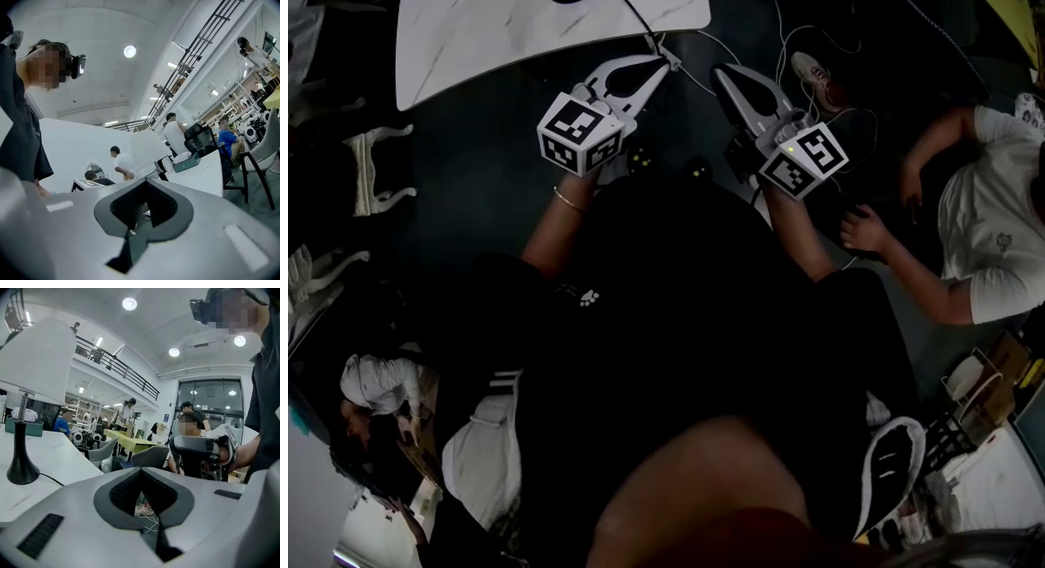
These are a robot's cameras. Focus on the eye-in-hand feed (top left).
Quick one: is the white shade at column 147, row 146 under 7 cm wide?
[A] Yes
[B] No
[B]

